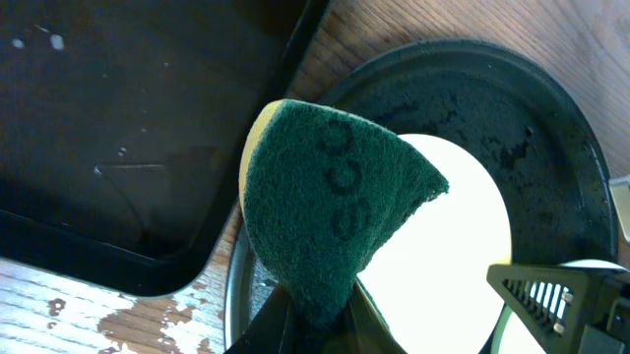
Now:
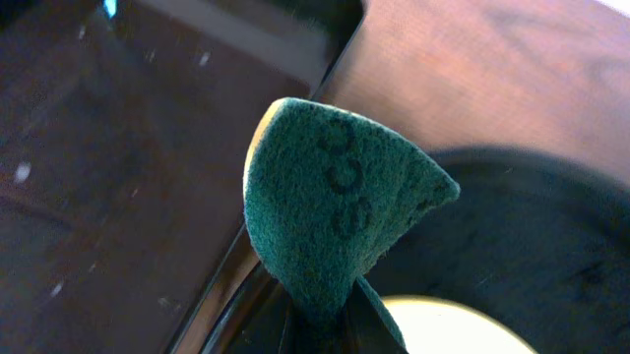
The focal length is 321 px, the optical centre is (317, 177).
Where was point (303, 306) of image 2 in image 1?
on the gripper
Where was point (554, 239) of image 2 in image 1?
[493, 120]
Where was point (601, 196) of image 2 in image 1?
[534, 88]
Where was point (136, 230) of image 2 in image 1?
[173, 104]
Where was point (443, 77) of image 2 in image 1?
out of view
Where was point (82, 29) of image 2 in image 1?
out of view
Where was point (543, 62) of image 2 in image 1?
out of view
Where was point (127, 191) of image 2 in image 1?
[157, 67]
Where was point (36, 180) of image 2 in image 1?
[67, 53]
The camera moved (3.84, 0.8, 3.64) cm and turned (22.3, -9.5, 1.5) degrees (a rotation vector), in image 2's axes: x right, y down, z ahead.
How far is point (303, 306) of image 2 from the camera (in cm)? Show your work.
In image 1: it moves with the camera, so can't triangulate
Depth ≈ 7.5 cm
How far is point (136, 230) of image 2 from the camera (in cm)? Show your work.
In image 1: (173, 104)
Lens distortion: small
Corrected for the turn = (173, 104) rotated by (-22.3, 9.5, -1.5) degrees = (234, 234)
Parallax in x = 234 - 136 = 98 px
Pixels from centre = 234 - 317 = -83 px
Depth = (focal length × move right - pixels from centre × move ahead) / parallax = (321 × 3.84 - (-83) × 3.64) / 98 = (1232.64 - (-302.12)) / 98 = 1534.76 / 98 = 15.7 cm
